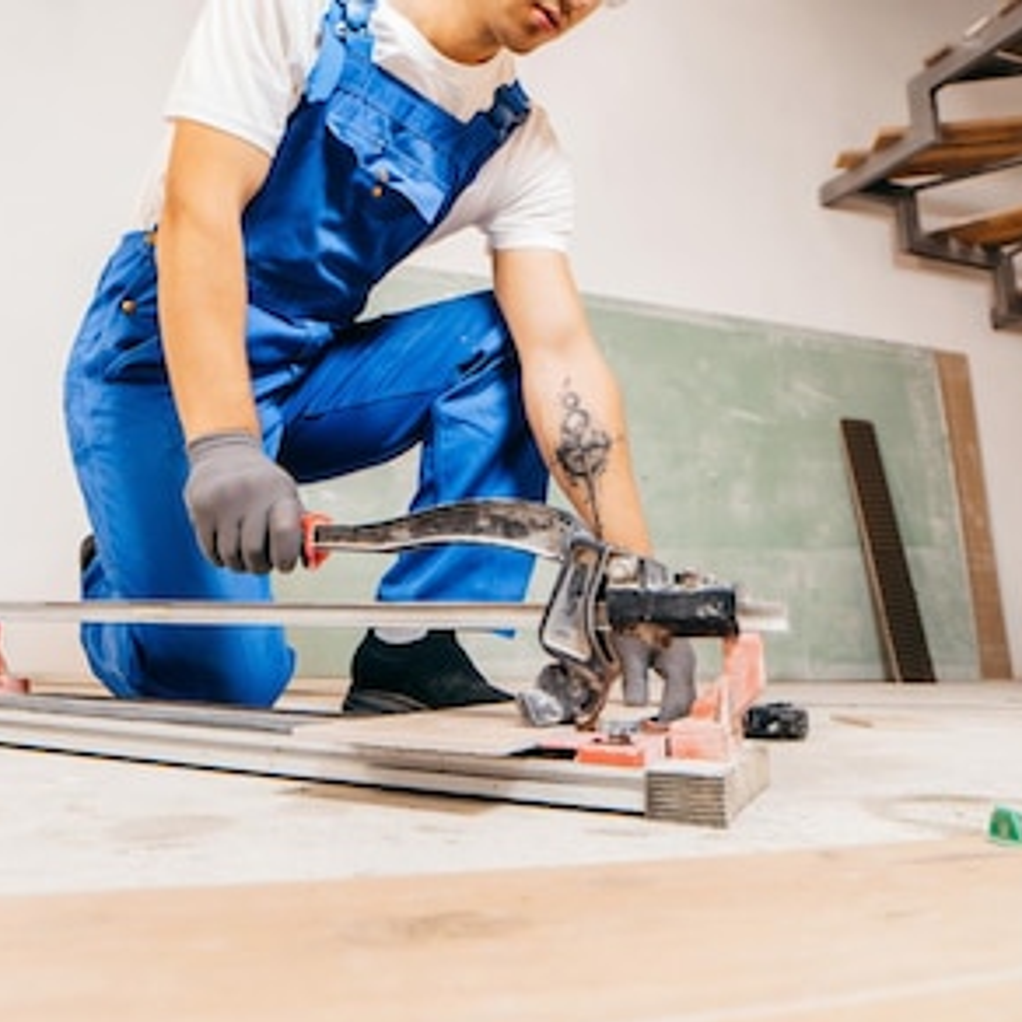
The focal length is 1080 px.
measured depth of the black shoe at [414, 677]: 41 in
